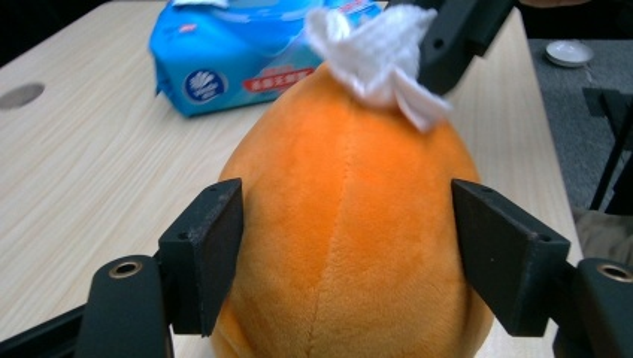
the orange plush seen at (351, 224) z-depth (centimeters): 7.5
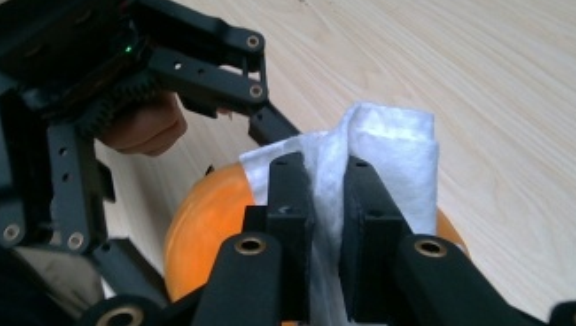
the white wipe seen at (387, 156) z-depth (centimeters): 10.8
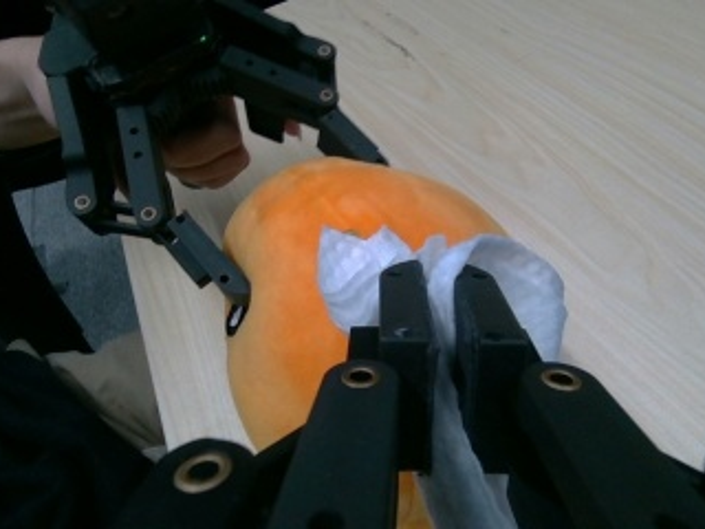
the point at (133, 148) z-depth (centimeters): 17.9
